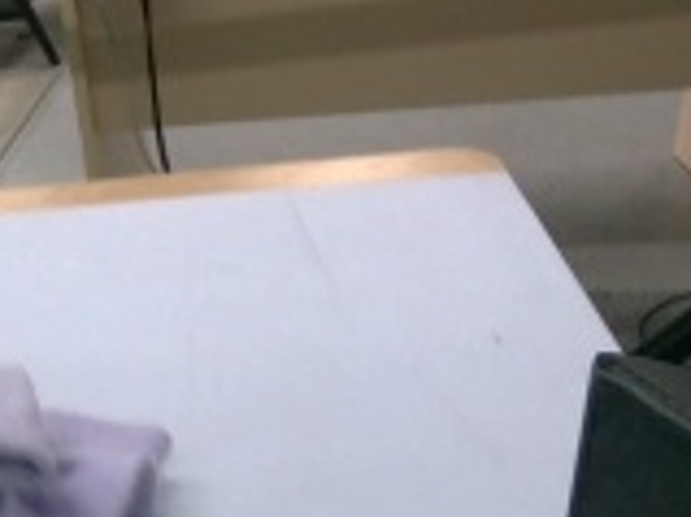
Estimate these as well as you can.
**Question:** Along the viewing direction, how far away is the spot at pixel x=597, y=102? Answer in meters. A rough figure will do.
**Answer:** 2.5 meters

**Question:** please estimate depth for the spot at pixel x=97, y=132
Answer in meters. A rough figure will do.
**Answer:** 1.6 meters

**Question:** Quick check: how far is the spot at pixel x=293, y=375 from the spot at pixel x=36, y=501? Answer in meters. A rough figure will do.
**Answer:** 0.1 meters

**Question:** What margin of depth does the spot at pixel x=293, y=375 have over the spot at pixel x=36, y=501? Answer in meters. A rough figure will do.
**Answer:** 0.1 meters

